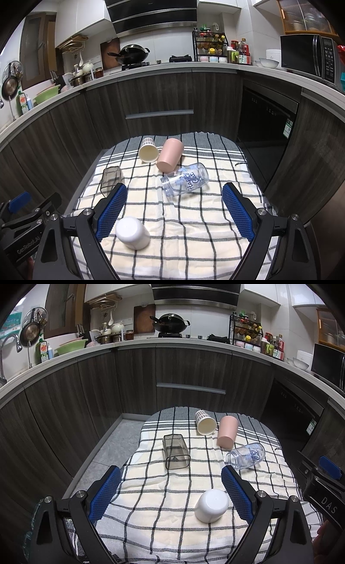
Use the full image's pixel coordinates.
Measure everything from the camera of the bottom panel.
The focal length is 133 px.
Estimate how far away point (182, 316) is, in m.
1.079
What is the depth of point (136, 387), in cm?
113.8
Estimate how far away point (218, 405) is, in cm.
109.8
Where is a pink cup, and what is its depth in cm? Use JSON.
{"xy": [226, 432], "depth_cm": 40.8}
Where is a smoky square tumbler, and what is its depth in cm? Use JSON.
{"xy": [176, 451], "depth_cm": 38.0}
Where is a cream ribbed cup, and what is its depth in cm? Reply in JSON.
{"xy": [204, 422], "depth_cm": 45.6}
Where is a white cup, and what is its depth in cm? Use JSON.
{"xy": [212, 505], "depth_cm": 21.6}
